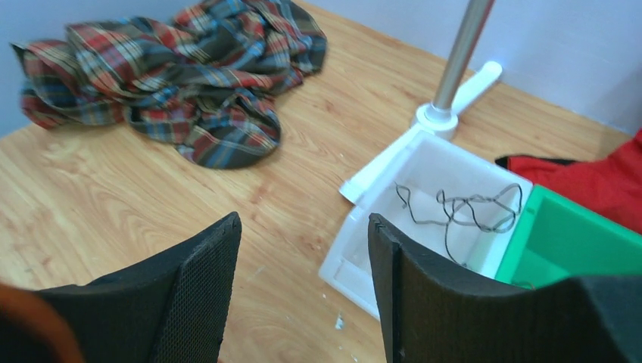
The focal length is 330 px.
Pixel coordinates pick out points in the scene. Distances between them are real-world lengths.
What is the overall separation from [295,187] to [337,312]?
5.98 inches

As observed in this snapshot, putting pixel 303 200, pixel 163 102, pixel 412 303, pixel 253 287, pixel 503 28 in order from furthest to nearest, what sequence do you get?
pixel 503 28, pixel 163 102, pixel 303 200, pixel 253 287, pixel 412 303

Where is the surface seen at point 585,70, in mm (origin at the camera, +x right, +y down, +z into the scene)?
(383, -156, 461)

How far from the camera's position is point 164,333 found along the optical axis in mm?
76

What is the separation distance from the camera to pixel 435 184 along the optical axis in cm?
36.4

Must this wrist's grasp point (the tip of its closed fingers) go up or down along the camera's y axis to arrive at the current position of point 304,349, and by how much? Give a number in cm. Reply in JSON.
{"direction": "down", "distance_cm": 12.9}

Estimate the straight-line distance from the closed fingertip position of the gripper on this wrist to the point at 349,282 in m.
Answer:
0.156

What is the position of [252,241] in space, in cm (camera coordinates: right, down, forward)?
(-6.9, 6.6, 34.5)

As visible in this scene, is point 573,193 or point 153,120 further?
point 153,120

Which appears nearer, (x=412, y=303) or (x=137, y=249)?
(x=412, y=303)

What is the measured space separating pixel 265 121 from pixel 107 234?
22.4 cm

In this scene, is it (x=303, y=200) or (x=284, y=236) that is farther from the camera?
(x=303, y=200)

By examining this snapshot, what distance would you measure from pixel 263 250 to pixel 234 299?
5.6cm

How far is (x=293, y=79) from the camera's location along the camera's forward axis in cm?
49.1

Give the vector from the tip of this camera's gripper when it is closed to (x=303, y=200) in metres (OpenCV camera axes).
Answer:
(-0.011, 0.005, 0.230)

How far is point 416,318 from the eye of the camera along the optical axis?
0.080 meters

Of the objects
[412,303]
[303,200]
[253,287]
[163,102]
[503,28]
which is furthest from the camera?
[503,28]

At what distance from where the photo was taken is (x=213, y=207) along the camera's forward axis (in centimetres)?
36.9

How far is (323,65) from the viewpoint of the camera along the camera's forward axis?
549 mm

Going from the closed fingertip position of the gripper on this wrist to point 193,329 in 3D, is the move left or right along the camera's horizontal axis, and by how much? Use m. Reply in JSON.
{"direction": "left", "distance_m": 0.030}

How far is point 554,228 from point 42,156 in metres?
0.585

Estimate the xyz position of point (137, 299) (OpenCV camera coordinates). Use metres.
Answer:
(-0.036, 0.024, 0.064)

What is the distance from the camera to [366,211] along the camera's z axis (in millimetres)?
285

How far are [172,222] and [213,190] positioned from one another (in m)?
0.057

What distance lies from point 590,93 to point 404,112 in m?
0.274

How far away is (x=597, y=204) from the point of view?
1.145 ft

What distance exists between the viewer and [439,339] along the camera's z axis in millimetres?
66
